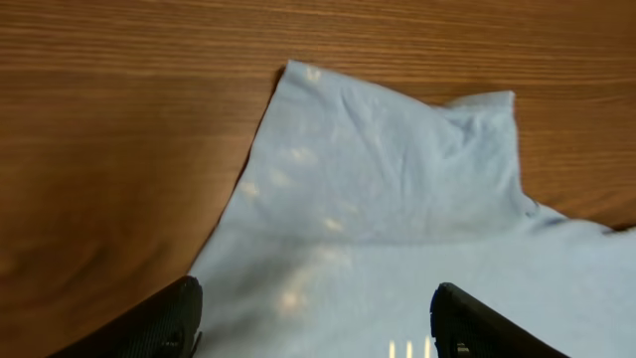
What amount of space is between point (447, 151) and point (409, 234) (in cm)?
6.7

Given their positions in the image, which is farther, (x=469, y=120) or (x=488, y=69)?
(x=488, y=69)

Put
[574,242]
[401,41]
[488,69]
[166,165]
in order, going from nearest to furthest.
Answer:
[166,165] < [401,41] < [488,69] < [574,242]

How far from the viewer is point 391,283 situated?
0.717ft

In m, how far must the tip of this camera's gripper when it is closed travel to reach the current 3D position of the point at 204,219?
0.110

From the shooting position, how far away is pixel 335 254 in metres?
0.207

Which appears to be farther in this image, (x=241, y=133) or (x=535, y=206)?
(x=535, y=206)

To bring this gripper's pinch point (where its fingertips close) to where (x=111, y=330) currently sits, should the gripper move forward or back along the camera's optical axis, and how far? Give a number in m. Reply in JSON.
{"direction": "back", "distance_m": 0.034}

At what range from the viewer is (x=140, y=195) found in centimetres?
17.4

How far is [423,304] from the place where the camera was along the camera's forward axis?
0.226 metres

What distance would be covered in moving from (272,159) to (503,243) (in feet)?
0.623

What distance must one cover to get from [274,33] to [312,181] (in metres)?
0.095

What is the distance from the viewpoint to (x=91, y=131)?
0.168 m

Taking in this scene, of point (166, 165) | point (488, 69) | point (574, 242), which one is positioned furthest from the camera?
point (574, 242)

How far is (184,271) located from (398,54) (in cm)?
19.8

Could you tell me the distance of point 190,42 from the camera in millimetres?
185

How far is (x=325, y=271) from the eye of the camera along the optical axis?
20.5 cm

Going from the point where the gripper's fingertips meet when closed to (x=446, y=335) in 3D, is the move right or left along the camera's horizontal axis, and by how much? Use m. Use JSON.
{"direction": "right", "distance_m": 0.035}

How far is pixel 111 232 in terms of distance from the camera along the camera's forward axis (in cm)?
16.9

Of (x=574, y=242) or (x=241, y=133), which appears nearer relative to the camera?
(x=241, y=133)

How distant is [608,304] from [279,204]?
0.310 meters

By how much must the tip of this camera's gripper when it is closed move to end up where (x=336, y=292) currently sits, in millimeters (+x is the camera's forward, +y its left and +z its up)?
(111, -12, -38)

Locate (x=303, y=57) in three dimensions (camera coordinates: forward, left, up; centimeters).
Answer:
(20.6, 1.0, 7.8)

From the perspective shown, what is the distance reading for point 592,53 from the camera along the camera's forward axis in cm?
29.0

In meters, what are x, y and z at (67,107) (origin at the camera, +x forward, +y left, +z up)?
(0.165, 0.130, 0.037)

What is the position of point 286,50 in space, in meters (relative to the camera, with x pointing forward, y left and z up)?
(0.202, 0.020, 0.081)

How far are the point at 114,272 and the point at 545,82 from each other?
1.123 ft
